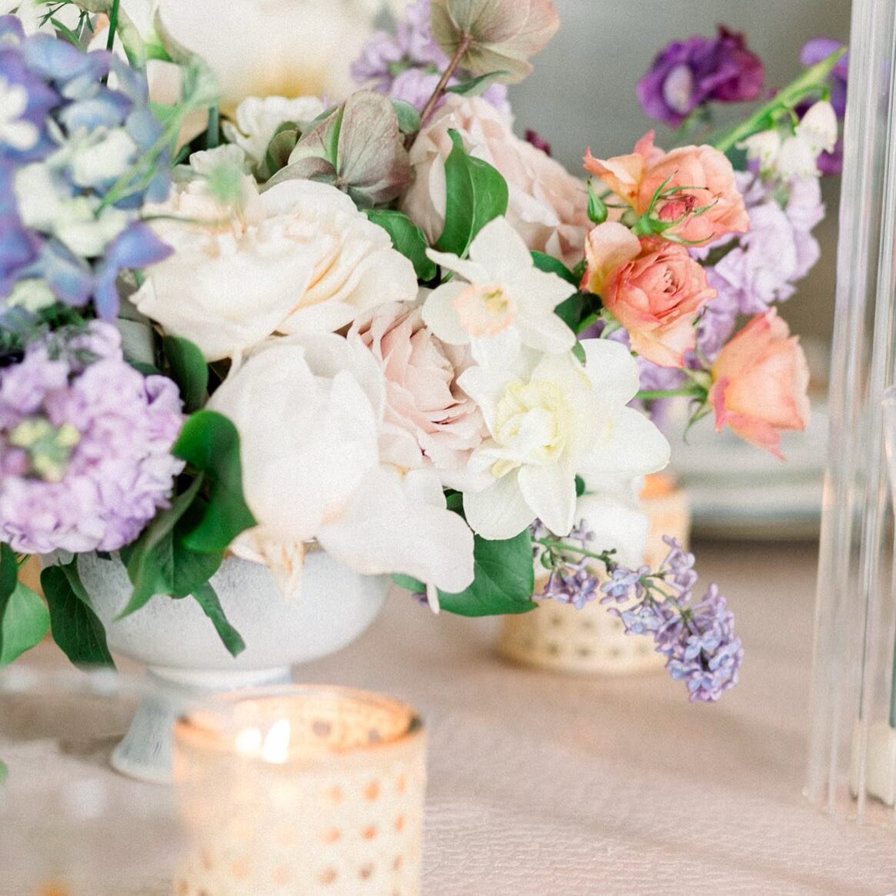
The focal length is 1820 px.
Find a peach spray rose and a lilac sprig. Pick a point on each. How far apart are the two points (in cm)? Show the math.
Peach spray rose: pixel (761, 384), depth ≈ 75.9 cm
Lilac sprig: pixel (650, 606), depth ≈ 77.3 cm
Offset in the image plane ≈ 10.4 cm
Depth offset = 77.3 - 75.9 = 1.4 cm
Total distance = √(offset in the image plane² + depth offset²) = √(10.4² + 1.4²) = 10.5 cm
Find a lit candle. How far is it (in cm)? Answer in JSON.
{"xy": [301, 794], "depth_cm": 59.0}
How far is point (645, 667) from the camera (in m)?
1.024
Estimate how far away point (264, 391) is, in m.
0.642
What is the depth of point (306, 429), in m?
0.630
